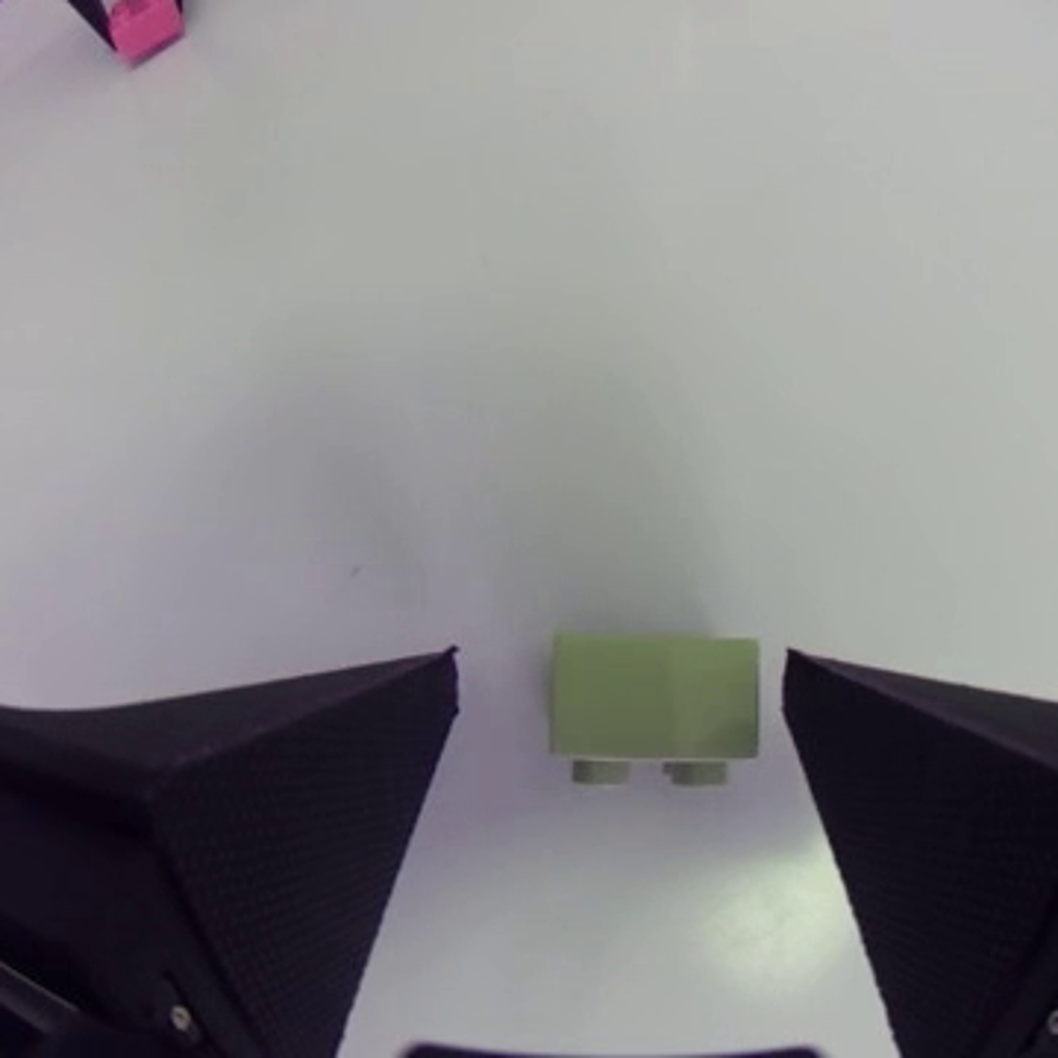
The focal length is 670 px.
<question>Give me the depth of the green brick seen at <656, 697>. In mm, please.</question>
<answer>About 97 millimetres from the camera.</answer>
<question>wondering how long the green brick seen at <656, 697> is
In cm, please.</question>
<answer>3.2 centimetres, roughly.</answer>
